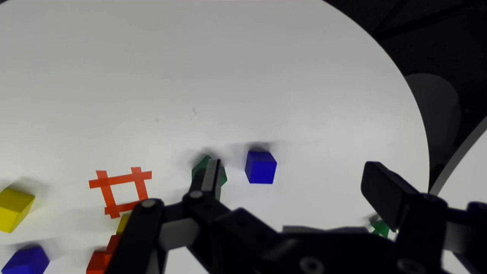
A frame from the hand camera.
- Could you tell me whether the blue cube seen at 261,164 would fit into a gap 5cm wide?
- No.
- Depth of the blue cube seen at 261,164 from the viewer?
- About 50cm.
